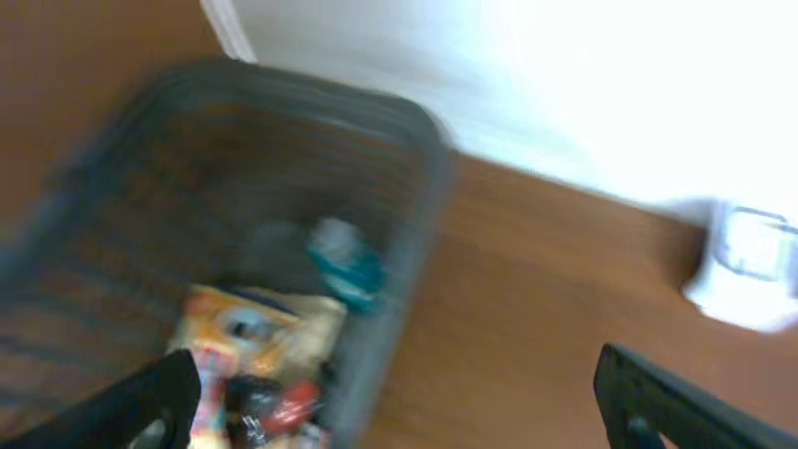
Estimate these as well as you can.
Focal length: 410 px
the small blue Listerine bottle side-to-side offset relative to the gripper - left 5.5cm
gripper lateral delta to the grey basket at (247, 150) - left 17.4cm
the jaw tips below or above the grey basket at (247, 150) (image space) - below
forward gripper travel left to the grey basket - 38.2cm
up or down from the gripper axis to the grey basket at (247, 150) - down
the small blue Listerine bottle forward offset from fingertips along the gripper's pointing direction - 28.1cm
